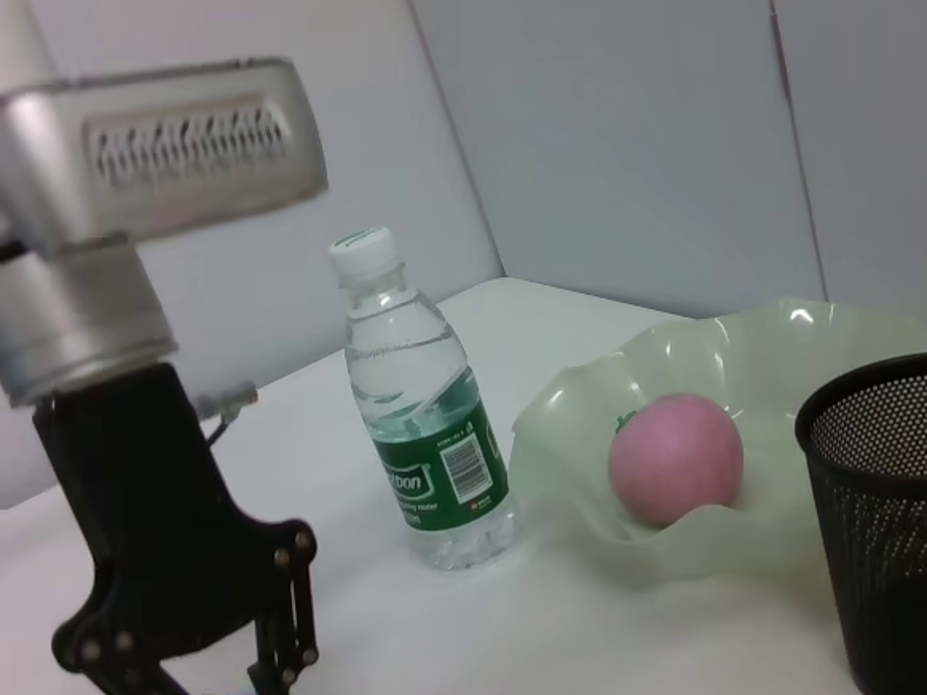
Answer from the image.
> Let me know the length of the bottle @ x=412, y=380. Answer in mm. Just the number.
178
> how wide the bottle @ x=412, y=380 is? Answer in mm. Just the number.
58
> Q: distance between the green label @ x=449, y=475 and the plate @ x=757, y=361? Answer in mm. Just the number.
191
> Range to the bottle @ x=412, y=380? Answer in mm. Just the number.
459
